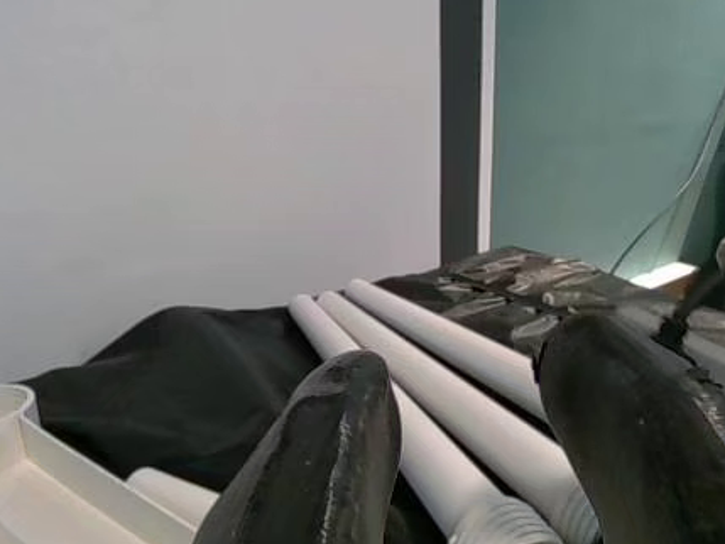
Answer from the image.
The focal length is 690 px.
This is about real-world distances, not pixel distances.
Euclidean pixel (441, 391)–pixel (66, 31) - 362 mm.
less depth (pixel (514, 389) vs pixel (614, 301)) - Pixel (514, 389).
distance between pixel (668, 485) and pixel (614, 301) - 570 mm.
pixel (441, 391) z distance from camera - 435 mm.
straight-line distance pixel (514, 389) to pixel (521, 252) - 346 mm.
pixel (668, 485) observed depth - 63 mm.
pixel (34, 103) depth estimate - 496 mm.
